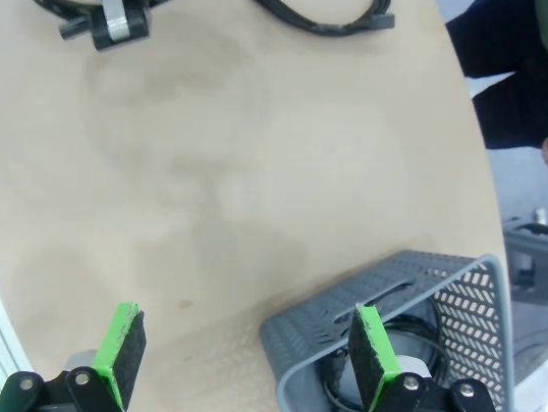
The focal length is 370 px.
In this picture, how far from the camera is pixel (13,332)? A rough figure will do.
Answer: 304 mm.
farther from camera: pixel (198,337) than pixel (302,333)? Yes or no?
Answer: Yes.
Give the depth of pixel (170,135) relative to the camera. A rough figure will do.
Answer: 340 mm.
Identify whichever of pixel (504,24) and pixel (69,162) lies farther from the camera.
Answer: Pixel (504,24).
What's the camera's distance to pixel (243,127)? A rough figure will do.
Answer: 355 mm.
